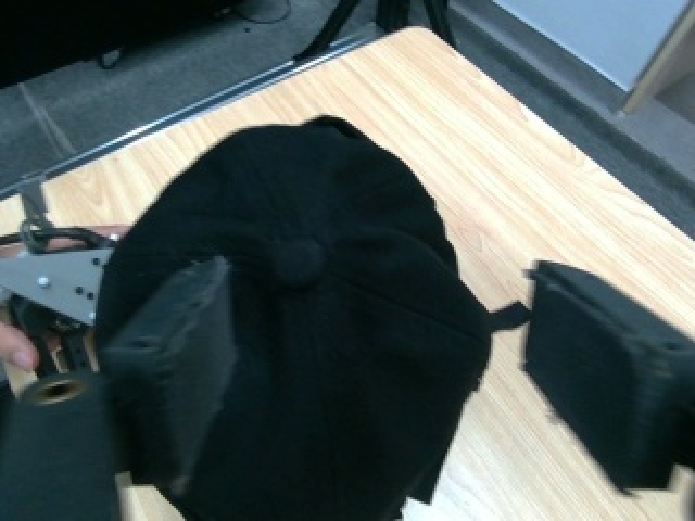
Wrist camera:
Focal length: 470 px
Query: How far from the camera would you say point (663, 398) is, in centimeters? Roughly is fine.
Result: 7 centimeters
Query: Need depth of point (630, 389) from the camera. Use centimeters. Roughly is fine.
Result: 7 centimeters
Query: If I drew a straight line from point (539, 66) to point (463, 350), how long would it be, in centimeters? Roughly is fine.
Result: 159 centimeters
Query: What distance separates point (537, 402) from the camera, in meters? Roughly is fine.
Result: 0.39 meters
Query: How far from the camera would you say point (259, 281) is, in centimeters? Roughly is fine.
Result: 15 centimeters
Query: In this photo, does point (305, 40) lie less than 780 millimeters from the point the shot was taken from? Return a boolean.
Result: false
